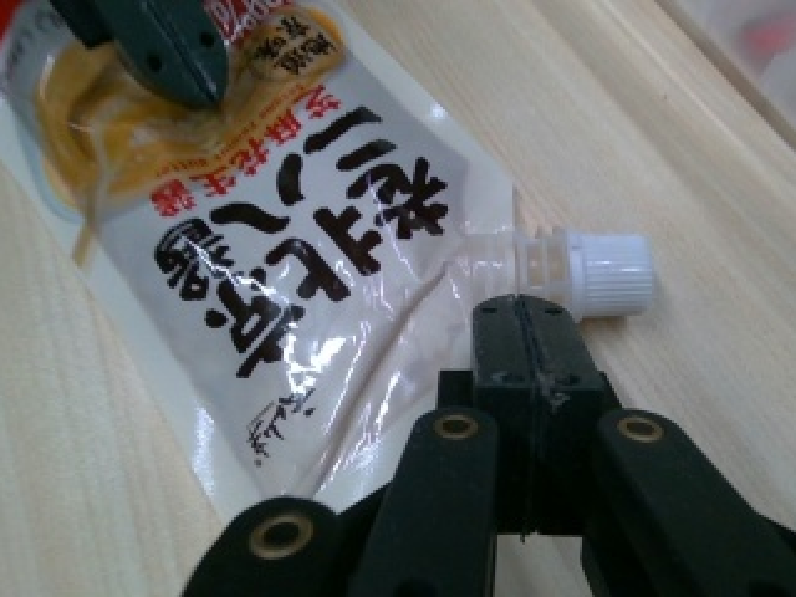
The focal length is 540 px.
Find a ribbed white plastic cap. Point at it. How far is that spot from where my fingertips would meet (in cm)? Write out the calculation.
Where the fingertips would meet: at (505, 330), depth: about 11.2 cm
Ribbed white plastic cap: at (610, 262), depth: about 11.5 cm
Ahead = object depth - fingertip depth = 11.5 - 11.2 = 0.3 cm
Right of the fingertips: about 2.3 cm
Down from the fingertips: about -1.4 cm
Distance = sqrt(ahead^2 + right^2 + down^2) = sqrt(0.3^2 + 2.3^2 + (-1.4)^2) = 2.7 cm
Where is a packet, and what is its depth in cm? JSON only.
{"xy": [282, 225], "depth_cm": 10.8}
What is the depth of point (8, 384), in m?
0.117
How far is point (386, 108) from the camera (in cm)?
12.7
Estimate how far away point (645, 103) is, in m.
0.142
